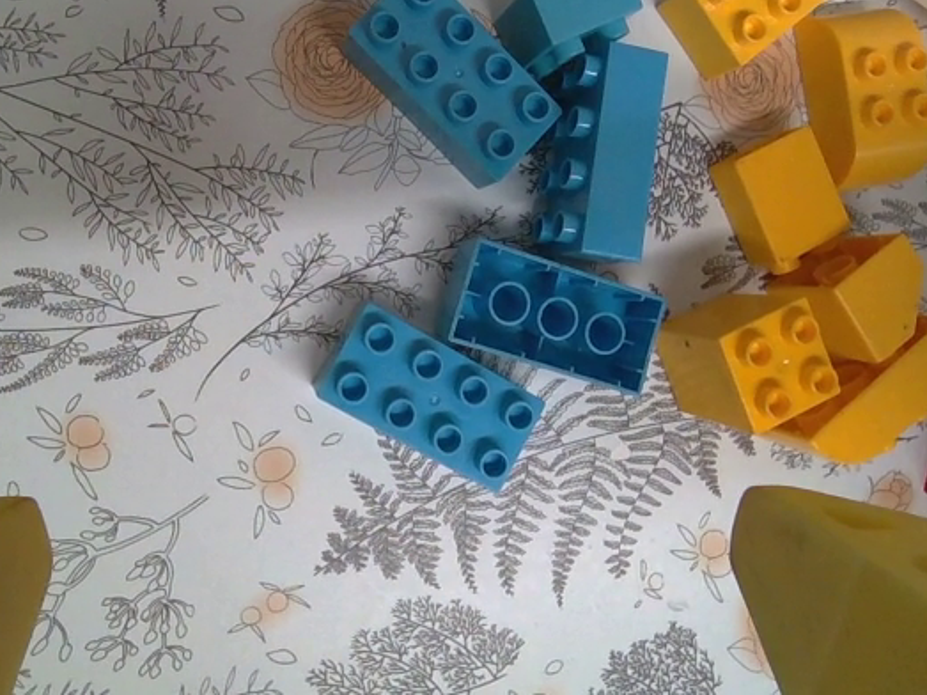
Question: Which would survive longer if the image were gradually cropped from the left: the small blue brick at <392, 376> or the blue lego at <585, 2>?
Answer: the blue lego

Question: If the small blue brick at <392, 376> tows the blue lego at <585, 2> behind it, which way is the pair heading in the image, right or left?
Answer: left

